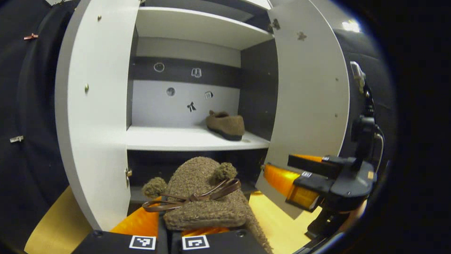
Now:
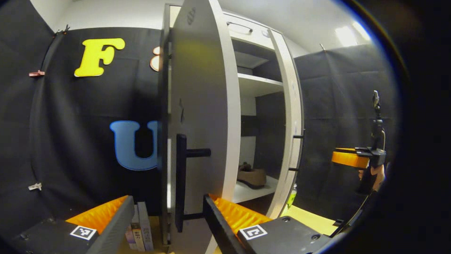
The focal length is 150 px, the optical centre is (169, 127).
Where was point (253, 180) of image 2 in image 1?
[227, 127]
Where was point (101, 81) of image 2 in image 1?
hidden
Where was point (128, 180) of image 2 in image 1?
hidden
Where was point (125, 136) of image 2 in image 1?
hidden
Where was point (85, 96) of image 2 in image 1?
hidden
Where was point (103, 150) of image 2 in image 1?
hidden
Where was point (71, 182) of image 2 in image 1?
[52, 134]
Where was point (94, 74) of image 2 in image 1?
hidden
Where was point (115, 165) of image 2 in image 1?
hidden
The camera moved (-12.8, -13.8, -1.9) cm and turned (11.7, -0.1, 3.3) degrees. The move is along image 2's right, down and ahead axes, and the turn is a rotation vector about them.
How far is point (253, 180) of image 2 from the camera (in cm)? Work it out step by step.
In image 1: (227, 127)
Lens distortion: too large to triangulate
Estimated depth: about 46.9 cm
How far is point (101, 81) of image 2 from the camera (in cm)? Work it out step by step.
In image 1: hidden, so can't triangulate
Estimated depth: about 80.6 cm
